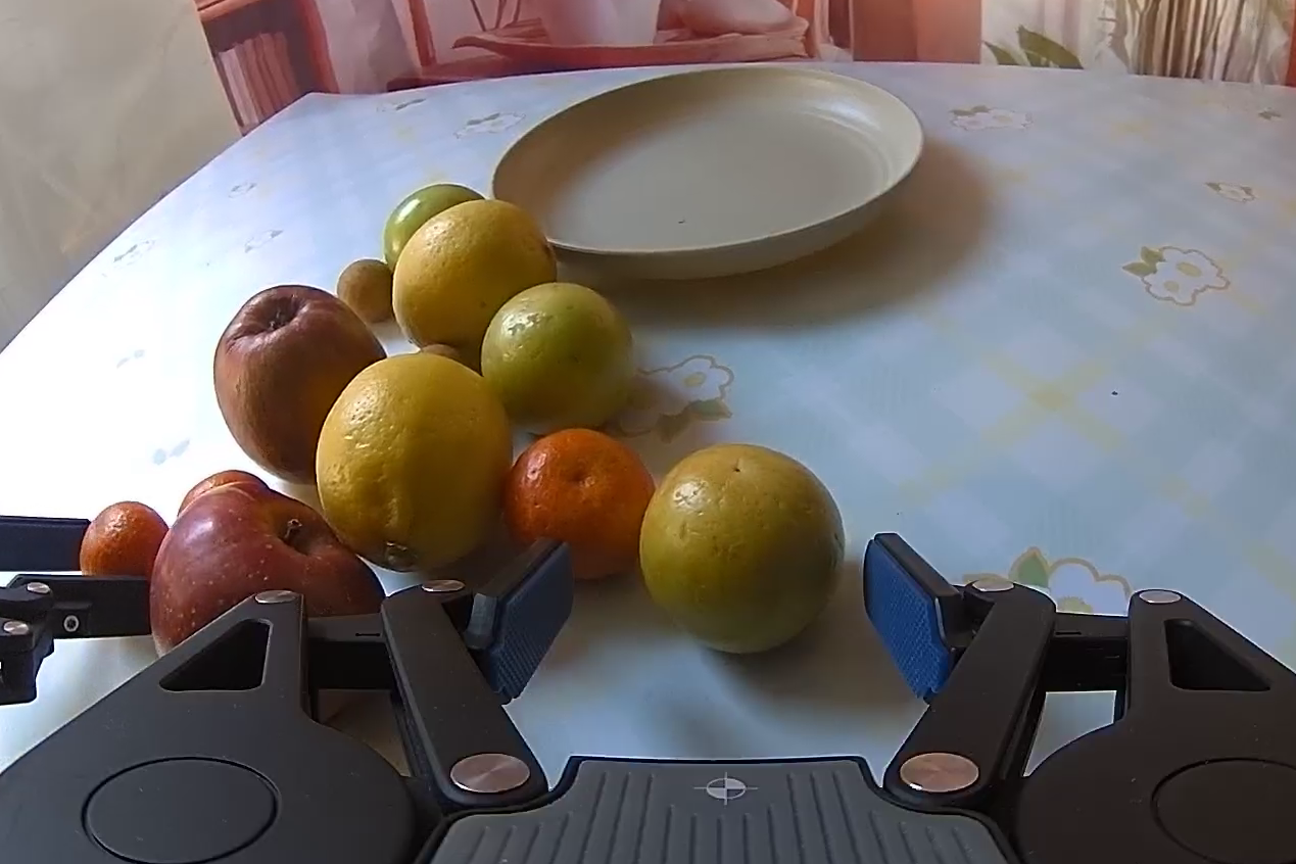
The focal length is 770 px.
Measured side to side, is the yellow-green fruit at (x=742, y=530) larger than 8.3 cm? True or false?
False

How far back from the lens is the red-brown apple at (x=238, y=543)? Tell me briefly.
The red-brown apple at (x=238, y=543) sits 14.2 cm from the camera.

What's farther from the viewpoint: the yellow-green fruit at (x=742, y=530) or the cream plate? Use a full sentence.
Between the yellow-green fruit at (x=742, y=530) and the cream plate, the greater distance from the camera belongs to the cream plate.

